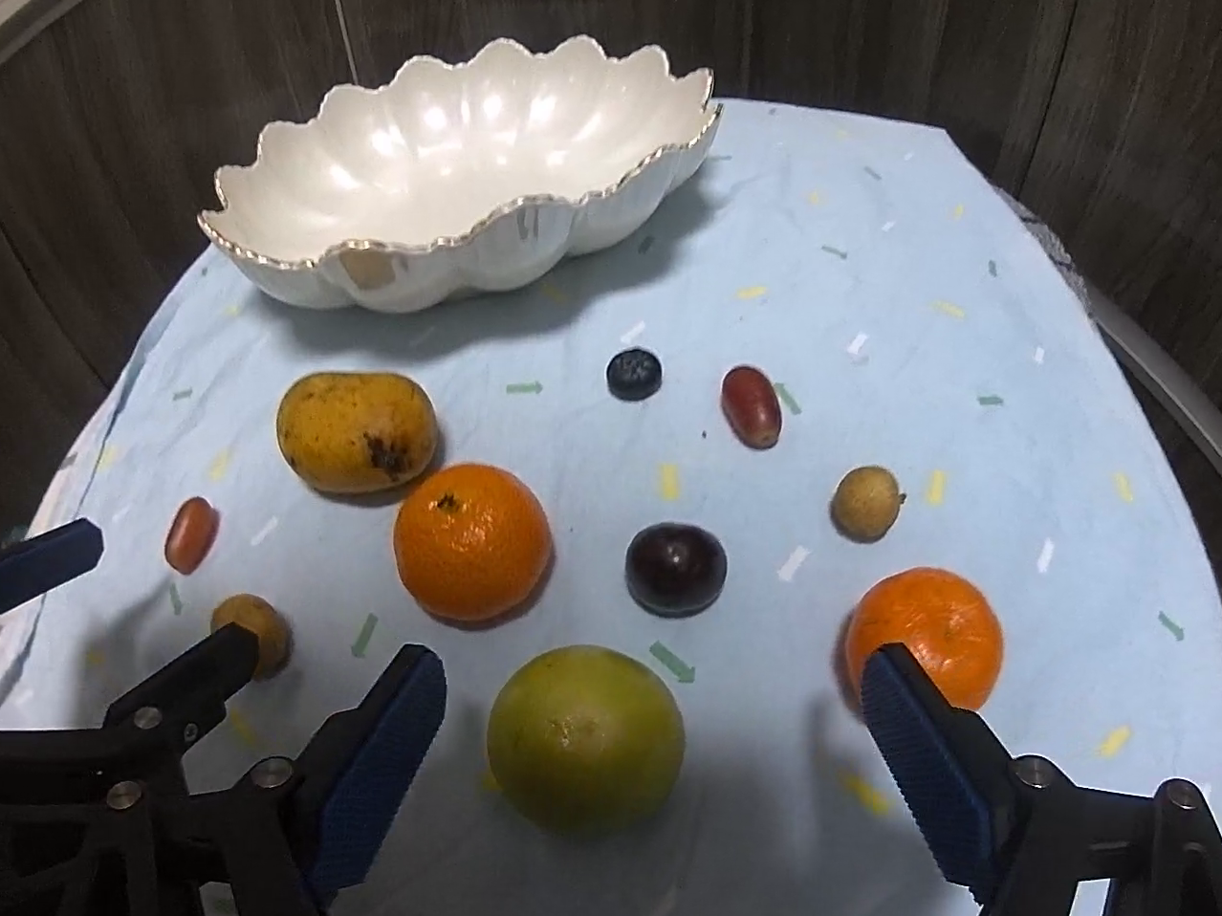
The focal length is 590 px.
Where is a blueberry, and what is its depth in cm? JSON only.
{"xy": [632, 374], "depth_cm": 21.6}
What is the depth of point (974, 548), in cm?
18.0
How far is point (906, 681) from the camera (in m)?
0.094
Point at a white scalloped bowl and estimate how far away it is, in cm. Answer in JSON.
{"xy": [453, 144], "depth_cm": 33.8}
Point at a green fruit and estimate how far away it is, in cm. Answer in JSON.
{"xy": [584, 739], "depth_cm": 11.5}
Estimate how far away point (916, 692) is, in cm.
9.0
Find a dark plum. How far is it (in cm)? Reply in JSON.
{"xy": [675, 567], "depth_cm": 16.0}
